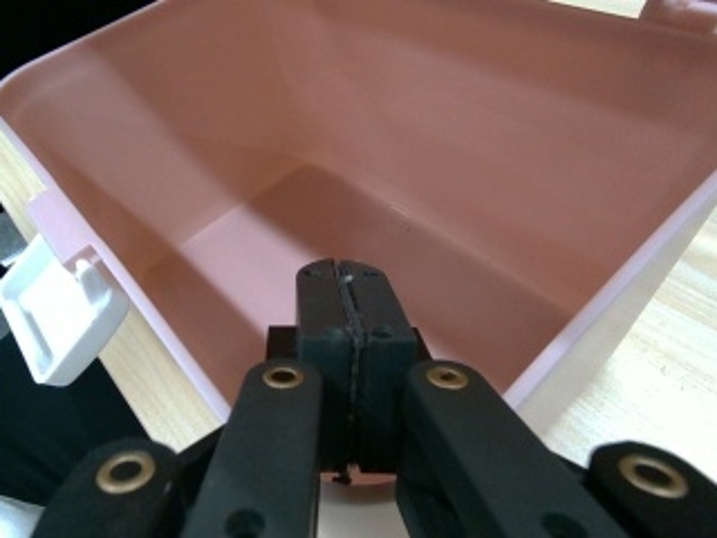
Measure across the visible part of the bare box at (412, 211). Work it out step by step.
Actual span ≈ 14.4 cm
Edge pixels: (34, 211), (704, 211)
Span in pixels = 704 − 34 = 670 px
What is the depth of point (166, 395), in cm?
23.7
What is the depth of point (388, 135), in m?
0.252
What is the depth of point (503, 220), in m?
0.223
